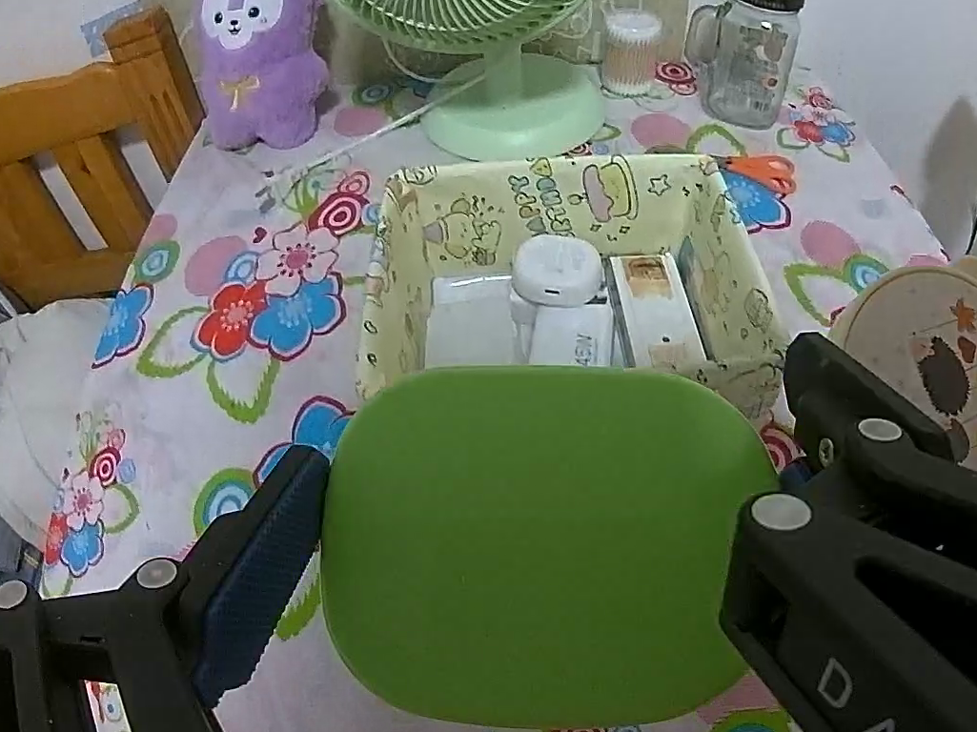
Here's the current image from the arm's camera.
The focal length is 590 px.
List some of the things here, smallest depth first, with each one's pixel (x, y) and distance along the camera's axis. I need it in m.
- white small box: [580, 335]; 0.330 m
- white small box: [651, 302]; 0.359 m
- fabric storage basket: [457, 219]; 0.359 m
- orange scissors: [774, 172]; 0.490 m
- cotton swab container: [633, 37]; 0.520 m

